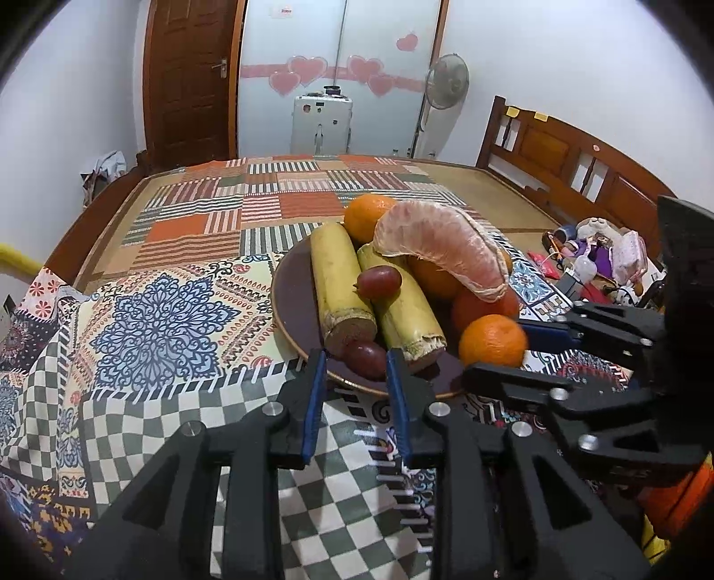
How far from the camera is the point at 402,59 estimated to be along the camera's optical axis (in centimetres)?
154.4

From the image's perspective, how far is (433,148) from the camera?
195.7 centimetres

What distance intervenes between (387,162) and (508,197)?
0.632 meters

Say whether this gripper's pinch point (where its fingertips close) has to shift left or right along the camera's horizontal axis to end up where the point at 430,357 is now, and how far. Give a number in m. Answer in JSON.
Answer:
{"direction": "right", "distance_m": 0.042}

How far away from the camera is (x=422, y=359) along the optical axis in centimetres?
14.5

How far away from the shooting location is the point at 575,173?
0.952 meters

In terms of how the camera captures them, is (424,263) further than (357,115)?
No

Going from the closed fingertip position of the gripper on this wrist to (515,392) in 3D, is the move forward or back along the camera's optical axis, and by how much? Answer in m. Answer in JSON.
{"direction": "back", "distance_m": 0.031}

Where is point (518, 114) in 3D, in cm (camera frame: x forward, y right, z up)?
(113.5, 91.6, 98.9)

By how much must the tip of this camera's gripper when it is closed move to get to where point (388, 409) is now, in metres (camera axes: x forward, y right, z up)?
(0.025, 0.019, -0.040)

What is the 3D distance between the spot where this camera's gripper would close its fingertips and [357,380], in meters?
0.023

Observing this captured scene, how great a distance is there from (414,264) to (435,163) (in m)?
1.421

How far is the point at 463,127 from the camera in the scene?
161.2 cm

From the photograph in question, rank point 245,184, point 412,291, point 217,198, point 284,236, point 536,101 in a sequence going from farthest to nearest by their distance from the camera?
point 536,101
point 245,184
point 217,198
point 284,236
point 412,291

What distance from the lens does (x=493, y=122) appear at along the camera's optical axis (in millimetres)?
1310

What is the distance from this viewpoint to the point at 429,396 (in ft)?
0.287

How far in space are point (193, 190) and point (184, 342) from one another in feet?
2.789

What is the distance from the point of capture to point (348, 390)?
6.40 inches

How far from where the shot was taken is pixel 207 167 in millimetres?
963

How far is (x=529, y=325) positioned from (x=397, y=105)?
2.247 meters

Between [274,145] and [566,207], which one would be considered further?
[274,145]

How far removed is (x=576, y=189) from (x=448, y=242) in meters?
1.379

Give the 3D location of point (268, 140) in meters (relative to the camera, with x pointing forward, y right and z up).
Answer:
(1.733, -0.656, 1.082)

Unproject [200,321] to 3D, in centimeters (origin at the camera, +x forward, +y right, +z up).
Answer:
(18.6, -12.2, -2.6)

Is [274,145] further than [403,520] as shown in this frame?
Yes

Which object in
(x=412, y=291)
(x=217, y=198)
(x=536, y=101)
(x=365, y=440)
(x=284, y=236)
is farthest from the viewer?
(x=536, y=101)

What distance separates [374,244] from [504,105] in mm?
1703
